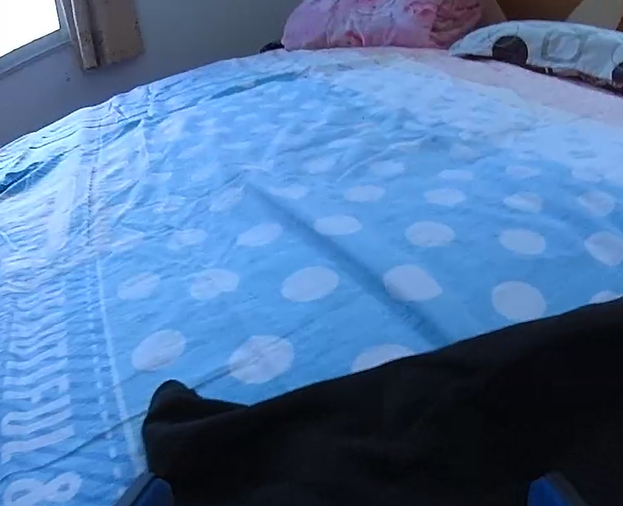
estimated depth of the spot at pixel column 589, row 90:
0.63 meters
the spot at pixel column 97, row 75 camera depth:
1.80 meters
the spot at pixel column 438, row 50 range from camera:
0.95 meters
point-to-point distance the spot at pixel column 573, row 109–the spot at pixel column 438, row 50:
0.51 meters
